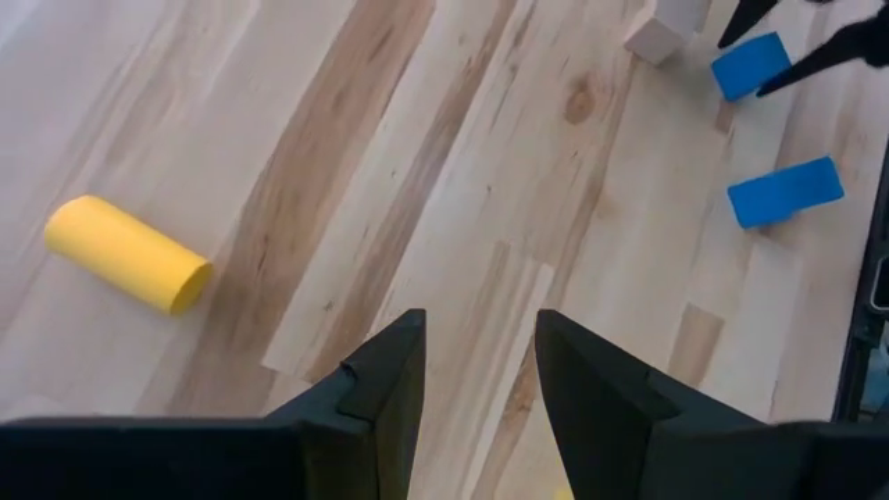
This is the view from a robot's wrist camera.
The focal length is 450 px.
In the frame, are the gripper jaws left or right of the yellow block at column 93, row 234?
right
For the gripper to reach the blue cube at column 757, row 60, is the correct image-space direction down or up?
up
Relative to the blue cube at column 757, row 60, tell me if the yellow block at column 93, row 234 is right or left in the image.
left
To land on the yellow block at column 93, row 234, should the blue cube at column 757, row 60 move up or down on screen?
down
